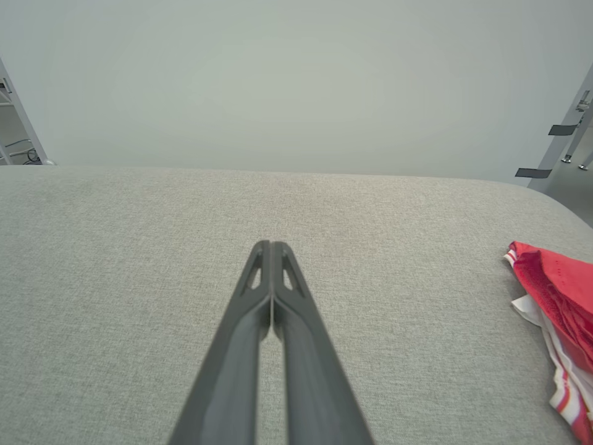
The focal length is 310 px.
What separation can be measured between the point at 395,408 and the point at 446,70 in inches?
22.30

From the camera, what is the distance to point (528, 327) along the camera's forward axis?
0.27 m

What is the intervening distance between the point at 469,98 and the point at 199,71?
51.7 centimetres

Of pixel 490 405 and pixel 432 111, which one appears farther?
pixel 432 111

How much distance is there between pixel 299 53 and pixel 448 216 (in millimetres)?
389

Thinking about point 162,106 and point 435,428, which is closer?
point 435,428

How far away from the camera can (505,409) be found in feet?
0.70

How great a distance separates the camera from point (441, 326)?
261 millimetres

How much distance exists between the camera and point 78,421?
185 mm

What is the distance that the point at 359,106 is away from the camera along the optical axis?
0.61 meters

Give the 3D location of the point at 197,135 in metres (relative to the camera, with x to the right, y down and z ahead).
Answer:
(-0.226, -0.200, 0.674)

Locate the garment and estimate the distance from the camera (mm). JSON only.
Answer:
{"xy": [589, 321], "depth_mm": 227}

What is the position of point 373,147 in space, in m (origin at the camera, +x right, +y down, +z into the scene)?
(0.160, -0.158, 0.662)

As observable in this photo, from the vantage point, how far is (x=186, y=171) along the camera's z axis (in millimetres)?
478

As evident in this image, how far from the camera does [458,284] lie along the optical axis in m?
0.30

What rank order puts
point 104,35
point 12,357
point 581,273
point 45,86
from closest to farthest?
point 12,357 < point 581,273 < point 104,35 < point 45,86

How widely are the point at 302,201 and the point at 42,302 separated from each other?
297mm

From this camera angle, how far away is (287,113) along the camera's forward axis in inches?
24.79
